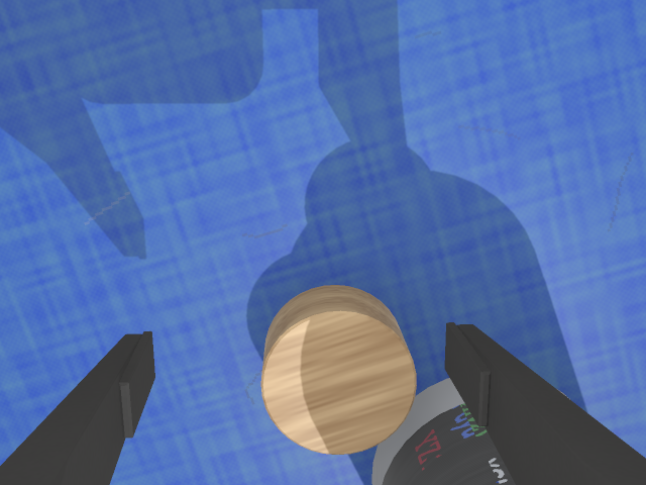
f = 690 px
(1) Give me the depth of the cylinder at (337, 371).
Solution: 159 millimetres
(2) In this picture, how far from the camera is pixel (52, 107)?
Solution: 163 millimetres
(3) How far is the cylinder at (337, 371) to pixel (52, 107)?
Solution: 92 millimetres
(4) Estimate, in the real 3D scene, the distance from pixel (249, 68) to pixel (519, 52).
Solution: 63 millimetres
(5) depth from camera for pixel (29, 223)
Solution: 170 millimetres
(6) Estimate how far from the lens pixel (514, 137) is.
Solution: 169 millimetres
